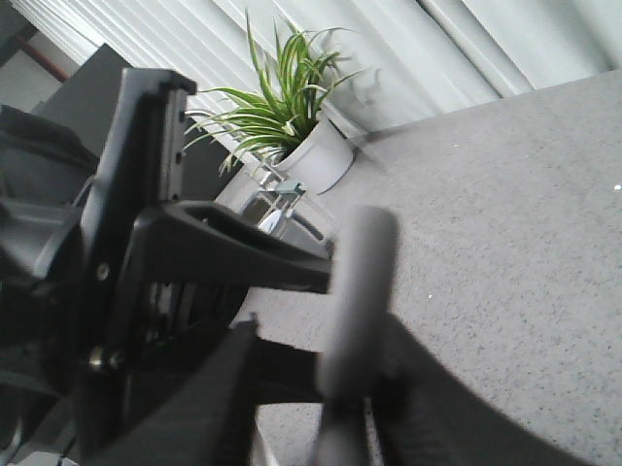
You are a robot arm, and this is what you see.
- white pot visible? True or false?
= True.
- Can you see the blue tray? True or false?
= False.
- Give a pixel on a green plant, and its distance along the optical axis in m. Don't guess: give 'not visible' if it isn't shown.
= 283,97, 1.051 m
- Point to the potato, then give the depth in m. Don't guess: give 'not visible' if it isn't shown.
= not visible
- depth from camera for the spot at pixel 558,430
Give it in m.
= 0.353
